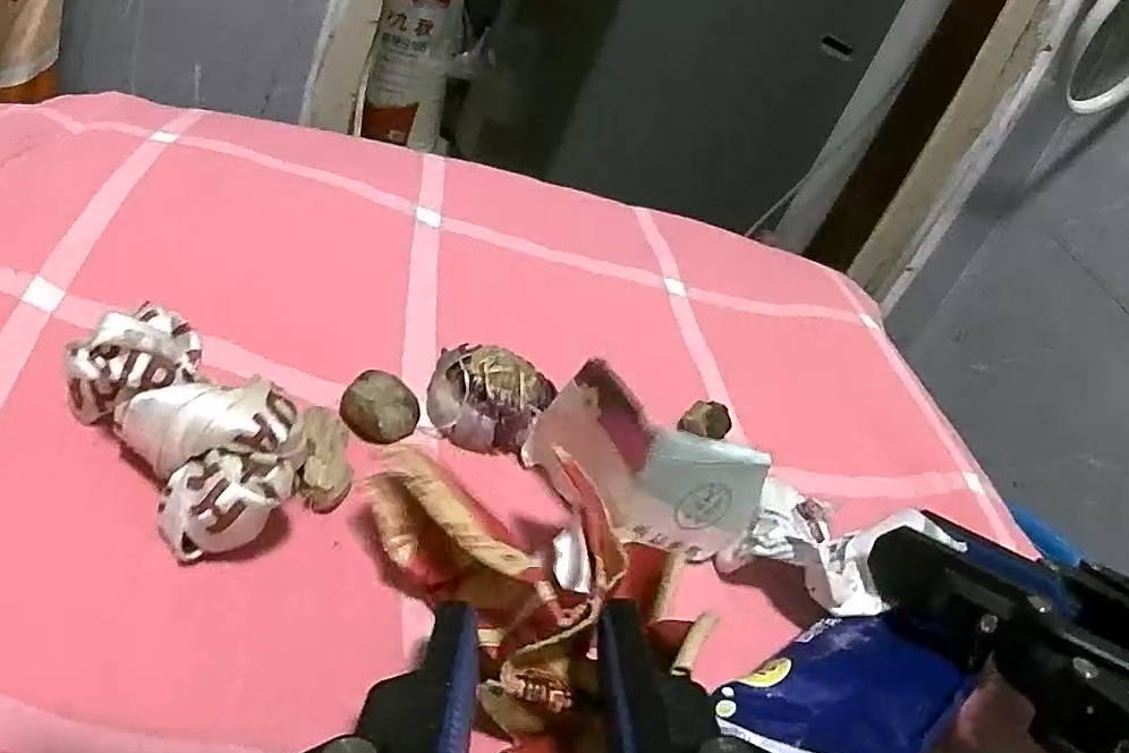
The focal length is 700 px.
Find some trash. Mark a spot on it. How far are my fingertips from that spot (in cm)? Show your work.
Where the fingertips would meet: pixel (529, 626), depth ≈ 13.1 cm
Trash: pixel (484, 399), depth ≈ 17.6 cm
Ahead = object depth − fingertip depth = 17.6 − 13.1 = 4.5 cm
Right of the fingertips ≈ -1.1 cm
Down from the fingertips ≈ -4.6 cm
Distance = √(ahead² + right² + down²) = √(4.5² + (-1.1)² + (-4.6)²) = 6.5 cm
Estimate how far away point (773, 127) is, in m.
1.038
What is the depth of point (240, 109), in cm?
51.8
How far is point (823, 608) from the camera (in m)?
0.161
